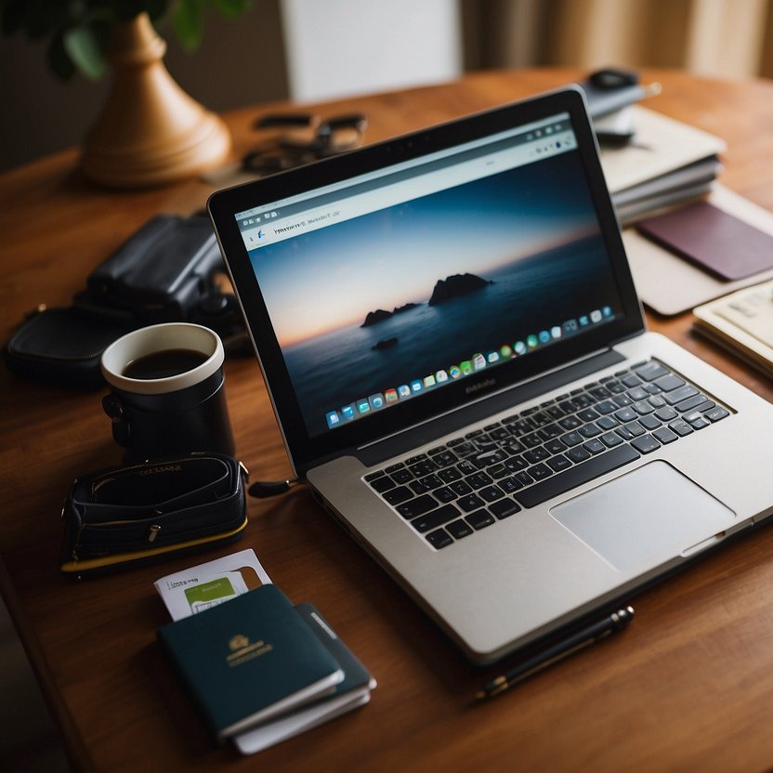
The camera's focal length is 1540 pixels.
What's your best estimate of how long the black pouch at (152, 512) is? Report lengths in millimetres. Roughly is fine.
126
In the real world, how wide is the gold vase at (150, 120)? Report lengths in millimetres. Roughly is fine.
161
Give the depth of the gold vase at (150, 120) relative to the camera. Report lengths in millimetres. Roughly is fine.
1515
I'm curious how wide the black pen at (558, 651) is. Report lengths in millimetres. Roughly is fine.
11
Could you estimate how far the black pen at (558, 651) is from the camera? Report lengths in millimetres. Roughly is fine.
971
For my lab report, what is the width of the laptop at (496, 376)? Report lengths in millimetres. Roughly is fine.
297
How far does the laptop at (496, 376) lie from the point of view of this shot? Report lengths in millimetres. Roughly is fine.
1166
